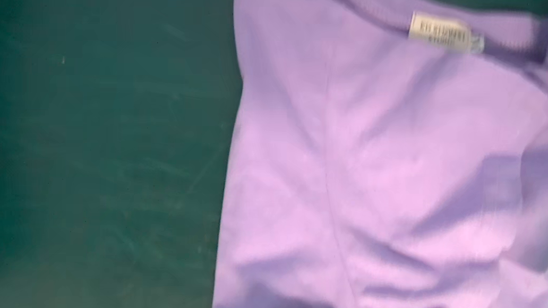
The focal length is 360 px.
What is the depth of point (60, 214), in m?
0.198
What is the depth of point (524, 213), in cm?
21.7
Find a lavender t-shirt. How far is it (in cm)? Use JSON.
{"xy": [396, 207], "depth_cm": 21.4}
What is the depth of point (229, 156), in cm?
20.4
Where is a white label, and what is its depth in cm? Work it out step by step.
Position in the image: (446, 32)
Edge pixels: (409, 25), (484, 42)
Apparent span = √((484 - 409)² + (42 - 25)²) = 77 px
Physical span ≈ 4.8 cm
Depth = focal length · physical span / apparent span = 360 · 4.8 / 77 = 22.4 cm
